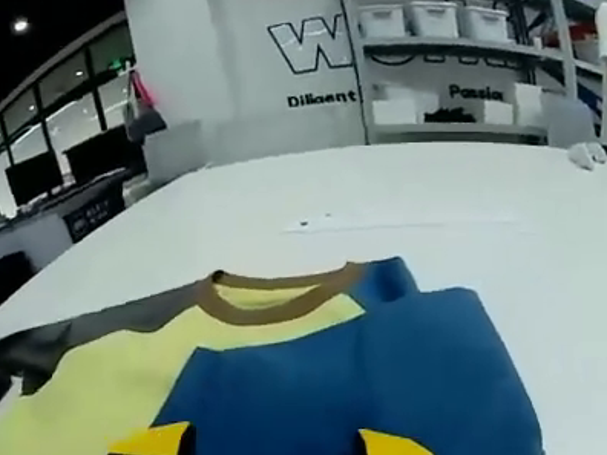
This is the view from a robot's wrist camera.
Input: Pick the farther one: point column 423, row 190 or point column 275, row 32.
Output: point column 275, row 32
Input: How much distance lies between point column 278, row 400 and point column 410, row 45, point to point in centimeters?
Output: 211.6 centimetres
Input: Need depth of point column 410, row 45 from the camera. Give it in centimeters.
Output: 171.5 centimetres
